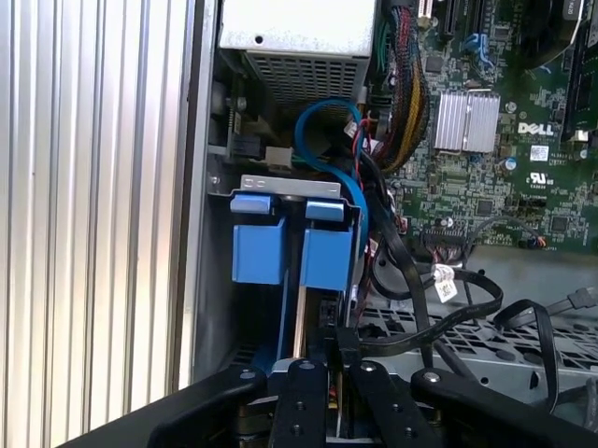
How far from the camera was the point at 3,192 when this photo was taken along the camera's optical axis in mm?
343

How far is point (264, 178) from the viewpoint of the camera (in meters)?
0.163

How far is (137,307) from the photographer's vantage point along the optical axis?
1.128 ft

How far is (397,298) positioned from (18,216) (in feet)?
1.157

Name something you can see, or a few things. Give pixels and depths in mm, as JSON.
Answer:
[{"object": "blue-framed disk", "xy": [323, 259], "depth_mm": 162}]

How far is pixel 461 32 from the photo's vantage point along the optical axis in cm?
27.6

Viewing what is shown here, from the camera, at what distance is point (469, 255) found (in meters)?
0.302

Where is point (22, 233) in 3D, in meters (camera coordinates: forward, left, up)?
(0.345, 0.261, -0.005)

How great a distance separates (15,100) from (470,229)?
41.3cm

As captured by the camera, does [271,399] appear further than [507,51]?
No

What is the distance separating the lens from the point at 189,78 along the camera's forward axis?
12.79 inches

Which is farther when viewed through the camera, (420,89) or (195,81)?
(420,89)

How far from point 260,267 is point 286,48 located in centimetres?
9.3

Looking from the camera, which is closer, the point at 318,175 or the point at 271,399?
the point at 271,399

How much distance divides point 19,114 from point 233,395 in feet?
1.204

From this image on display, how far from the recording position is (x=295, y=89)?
0.645 ft

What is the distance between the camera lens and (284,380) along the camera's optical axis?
0.371 ft

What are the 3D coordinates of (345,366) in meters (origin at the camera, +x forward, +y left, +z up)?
(0.120, -0.015, -0.045)
